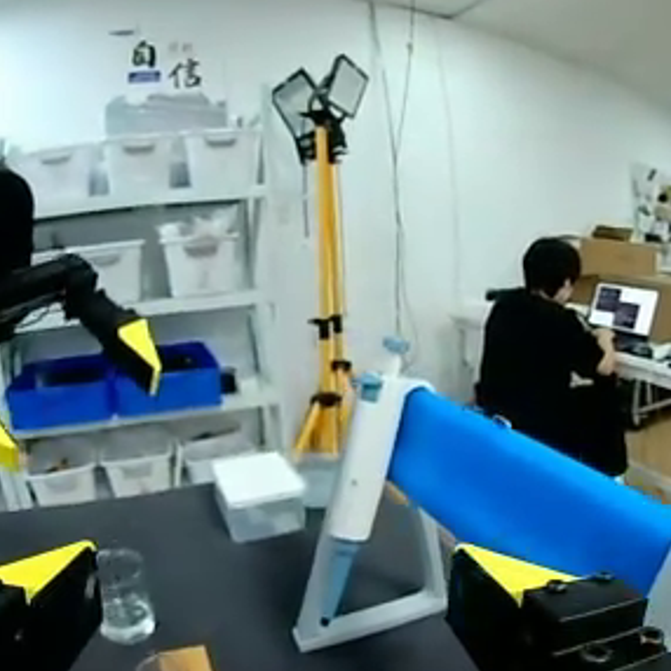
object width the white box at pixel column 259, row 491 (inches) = 4
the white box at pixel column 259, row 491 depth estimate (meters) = 0.63
